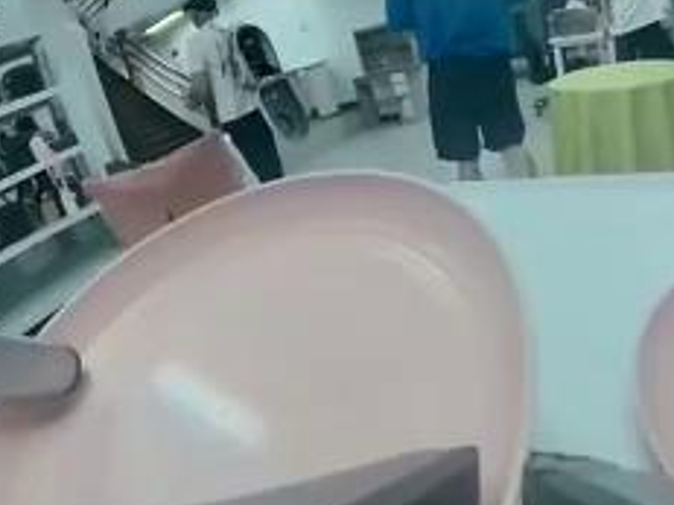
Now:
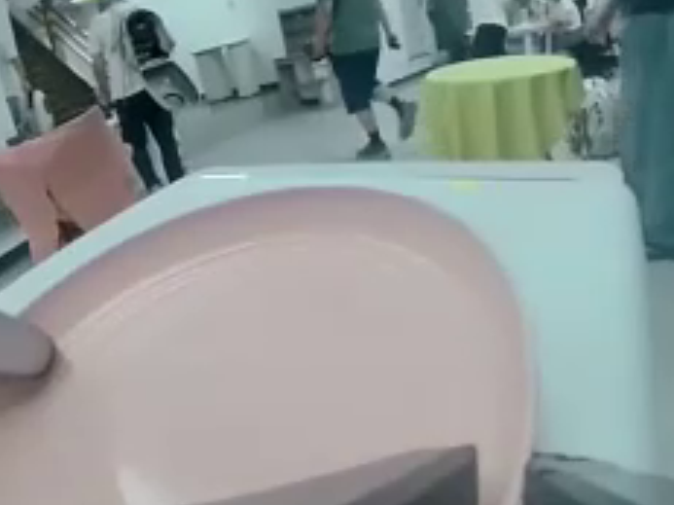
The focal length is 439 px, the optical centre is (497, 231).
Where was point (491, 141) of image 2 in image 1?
[626, 148]
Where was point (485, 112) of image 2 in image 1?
[620, 118]
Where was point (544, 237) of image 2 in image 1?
out of view
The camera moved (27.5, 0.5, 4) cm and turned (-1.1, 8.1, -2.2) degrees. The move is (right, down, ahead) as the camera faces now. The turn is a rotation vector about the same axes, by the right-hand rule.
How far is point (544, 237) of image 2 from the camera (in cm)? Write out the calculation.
Match in image 1: out of view, so can't triangulate
Estimated depth ≈ 32.8 cm
